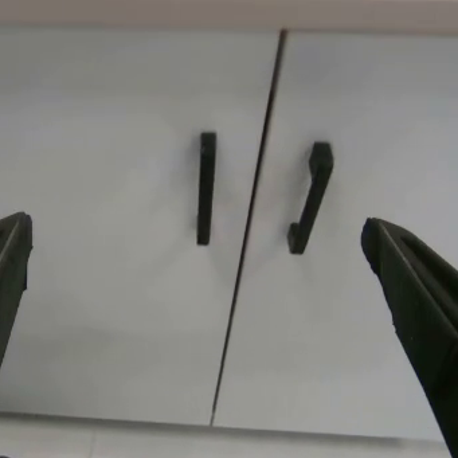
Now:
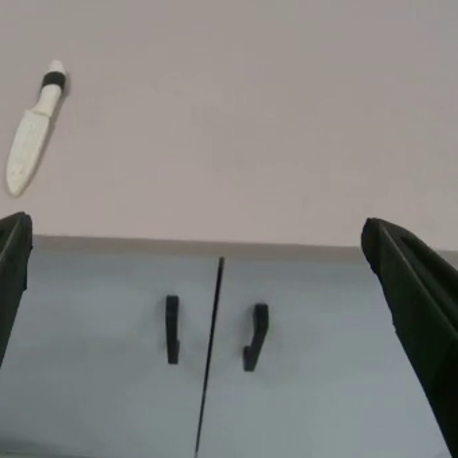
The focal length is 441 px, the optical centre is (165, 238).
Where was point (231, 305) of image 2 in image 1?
[283, 144]
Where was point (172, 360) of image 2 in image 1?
[202, 242]
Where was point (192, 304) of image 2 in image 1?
[234, 142]
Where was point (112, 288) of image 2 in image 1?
[131, 115]
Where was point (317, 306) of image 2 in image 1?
[398, 137]
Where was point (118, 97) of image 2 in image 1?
out of view
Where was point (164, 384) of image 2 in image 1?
[189, 290]
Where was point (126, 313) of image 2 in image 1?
[148, 164]
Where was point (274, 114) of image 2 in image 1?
out of view
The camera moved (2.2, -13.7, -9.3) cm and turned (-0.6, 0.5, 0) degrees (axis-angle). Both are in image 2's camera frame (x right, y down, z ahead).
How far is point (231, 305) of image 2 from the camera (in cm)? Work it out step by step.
Match in image 1: (283, 144)
Lens distortion: small
Corrected for the turn = (283, 144) rotated by (0.6, -0.5, 0) degrees = (279, 139)
Shift in y = 139 - 305 = -166 px
Pixels from centre = 139 - 238 = -99 px
Depth = (focal length * move down - pixels from centre * move ahead) / shift = (441 * (-13.7) - (-99) * (-9.3)) / (-166) = (-6041.7 - 920.7) / (-166) = -6962.4 / (-166) = 41.9 cm
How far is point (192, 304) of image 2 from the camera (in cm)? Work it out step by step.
Match in image 1: (234, 142)
Lens distortion: small
Corrected for the turn = (234, 142) rotated by (0.6, -0.5, 0) degrees = (230, 137)
Shift in y = 137 - 304 = -167 px
Pixels from centre = 137 - 238 = -101 px
Depth = (focal length * move down - pixels from centre * move ahead) / shift = (441 * (-13.7) - (-101) * (-9.3)) / (-167) = (-6041.7 - 939.3) / (-167) = -6981 / (-167) = 41.8 cm
